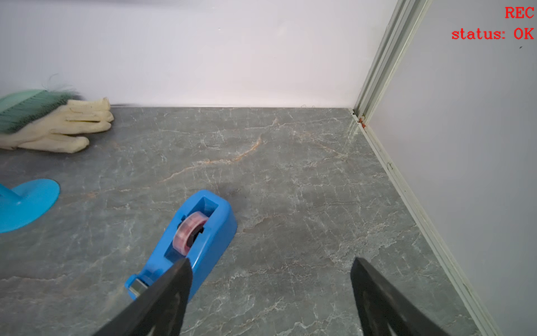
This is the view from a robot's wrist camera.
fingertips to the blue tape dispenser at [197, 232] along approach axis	8.3 centimeters
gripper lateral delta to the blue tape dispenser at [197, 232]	Left by 7.7 centimeters
